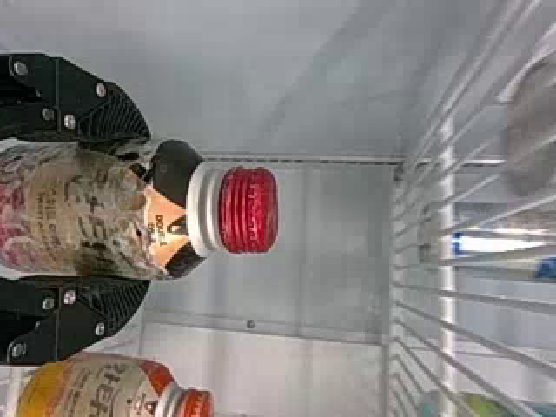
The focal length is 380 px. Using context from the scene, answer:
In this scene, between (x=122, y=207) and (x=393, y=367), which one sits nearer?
(x=122, y=207)

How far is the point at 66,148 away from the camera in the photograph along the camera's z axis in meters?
0.152

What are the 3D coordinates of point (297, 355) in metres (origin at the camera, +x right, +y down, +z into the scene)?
(0.021, 0.153, 0.394)

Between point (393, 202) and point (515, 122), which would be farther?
point (393, 202)

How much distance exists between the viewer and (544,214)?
0.244 m

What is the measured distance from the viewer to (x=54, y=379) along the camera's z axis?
0.853 ft

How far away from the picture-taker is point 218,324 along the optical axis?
428 mm

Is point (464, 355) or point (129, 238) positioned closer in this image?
point (129, 238)

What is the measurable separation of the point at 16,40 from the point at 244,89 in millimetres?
141

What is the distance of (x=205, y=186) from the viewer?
0.453 feet

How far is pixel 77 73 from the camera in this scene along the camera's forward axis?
12.7 centimetres

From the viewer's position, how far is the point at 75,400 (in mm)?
249

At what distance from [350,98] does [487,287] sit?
10.33 inches

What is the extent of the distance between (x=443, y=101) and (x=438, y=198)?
0.202 ft

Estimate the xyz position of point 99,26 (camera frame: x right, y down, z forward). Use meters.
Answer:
(-0.098, -0.100, 0.203)

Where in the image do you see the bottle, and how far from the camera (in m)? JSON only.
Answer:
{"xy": [59, 209], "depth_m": 0.140}

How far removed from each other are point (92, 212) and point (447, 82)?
0.718 ft

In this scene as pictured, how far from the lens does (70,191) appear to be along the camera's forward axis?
0.459ft
